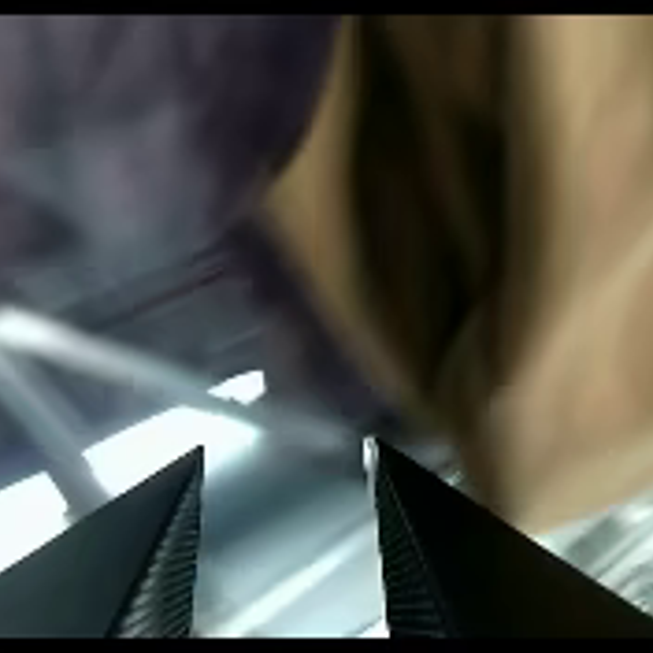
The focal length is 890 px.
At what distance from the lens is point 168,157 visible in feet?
0.625

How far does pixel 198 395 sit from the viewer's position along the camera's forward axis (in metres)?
0.223

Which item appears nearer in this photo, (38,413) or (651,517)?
(38,413)

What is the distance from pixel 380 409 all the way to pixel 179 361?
81mm

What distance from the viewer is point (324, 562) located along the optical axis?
0.287 meters

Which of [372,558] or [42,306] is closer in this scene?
[42,306]

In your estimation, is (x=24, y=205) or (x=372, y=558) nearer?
(x=24, y=205)

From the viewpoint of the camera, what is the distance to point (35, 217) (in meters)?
0.176

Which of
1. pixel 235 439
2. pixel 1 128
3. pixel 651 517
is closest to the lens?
pixel 1 128

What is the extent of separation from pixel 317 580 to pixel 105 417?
113 mm

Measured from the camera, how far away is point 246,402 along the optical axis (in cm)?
23.6

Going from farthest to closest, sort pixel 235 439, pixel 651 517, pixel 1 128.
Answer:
pixel 651 517, pixel 235 439, pixel 1 128

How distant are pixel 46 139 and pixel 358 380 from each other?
0.123 m

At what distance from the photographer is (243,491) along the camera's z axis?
248 millimetres

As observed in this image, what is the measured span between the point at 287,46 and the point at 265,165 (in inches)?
1.06

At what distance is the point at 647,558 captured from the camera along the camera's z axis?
1.488ft

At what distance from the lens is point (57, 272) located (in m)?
0.184

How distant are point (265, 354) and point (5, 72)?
100 millimetres

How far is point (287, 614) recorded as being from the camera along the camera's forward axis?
0.285 m

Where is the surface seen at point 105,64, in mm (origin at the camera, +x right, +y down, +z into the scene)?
(-43, -51, 173)

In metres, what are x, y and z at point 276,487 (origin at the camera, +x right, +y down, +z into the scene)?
(-0.014, 0.047, 0.257)

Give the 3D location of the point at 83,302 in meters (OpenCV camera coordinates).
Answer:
(-0.053, -0.005, 0.191)
